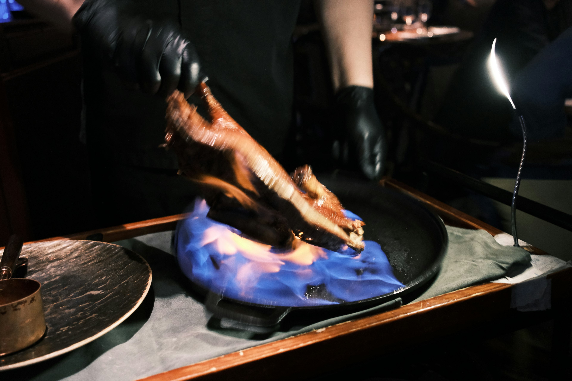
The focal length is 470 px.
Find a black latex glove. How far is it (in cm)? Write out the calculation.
Pixel: (361, 131)
Edges: (350, 87), (370, 179)
Apparent span = sqrt((370 - 350)**2 + (179 - 87)**2) = 94 px
Physical span ~ 15.6 cm
Distance from the camera = focal length * physical span / apparent span = 470 * 15.6 / 94 = 78.0 cm
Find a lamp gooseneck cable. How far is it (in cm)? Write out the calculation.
Pixel: (518, 182)
Edges: (515, 245), (522, 116)
Apparent span = sqrt((522 - 515)**2 + (245 - 116)**2) = 129 px
Physical span ~ 16.0 cm
Distance from the camera = focal length * physical span / apparent span = 470 * 16.0 / 129 = 58.3 cm
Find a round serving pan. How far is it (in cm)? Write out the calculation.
Pixel: (384, 228)
Edges: (215, 317), (435, 216)
Apparent span = sqrt((435 - 215)**2 + (317 - 216)**2) = 242 px
Physical span ~ 31.5 cm
Distance from the camera = focal length * physical span / apparent span = 470 * 31.5 / 242 = 61.2 cm
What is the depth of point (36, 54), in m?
1.02
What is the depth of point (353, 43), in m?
0.89
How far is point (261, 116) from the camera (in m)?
0.86
